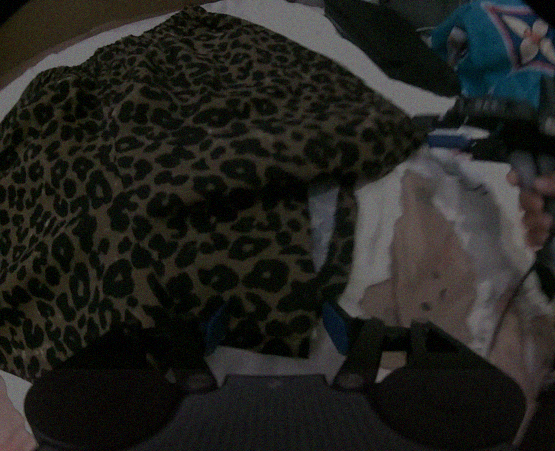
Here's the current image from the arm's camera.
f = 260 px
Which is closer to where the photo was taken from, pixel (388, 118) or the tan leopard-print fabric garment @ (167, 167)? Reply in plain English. Between pixel (388, 118) and the tan leopard-print fabric garment @ (167, 167), the one more in the foreground is the tan leopard-print fabric garment @ (167, 167).
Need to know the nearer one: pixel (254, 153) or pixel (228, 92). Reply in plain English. Of pixel (228, 92) and pixel (254, 153), the one nearer the lens is pixel (254, 153).
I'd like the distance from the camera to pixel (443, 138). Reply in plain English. The camera's distance to pixel (443, 138) comes out to 218 millimetres.
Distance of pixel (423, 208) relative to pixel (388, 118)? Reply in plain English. In the real scene, pixel (388, 118) and pixel (423, 208) are separated by 95 millimetres, point to point.
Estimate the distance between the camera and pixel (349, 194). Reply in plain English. Pixel (349, 194) sits 201 millimetres from the camera.
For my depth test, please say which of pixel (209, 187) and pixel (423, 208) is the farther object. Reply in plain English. Depth comparison of pixel (209, 187) and pixel (423, 208): the farther is pixel (423, 208).
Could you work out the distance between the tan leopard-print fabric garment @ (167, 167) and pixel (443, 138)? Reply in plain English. The actual distance between the tan leopard-print fabric garment @ (167, 167) and pixel (443, 138) is close to 270 millimetres.
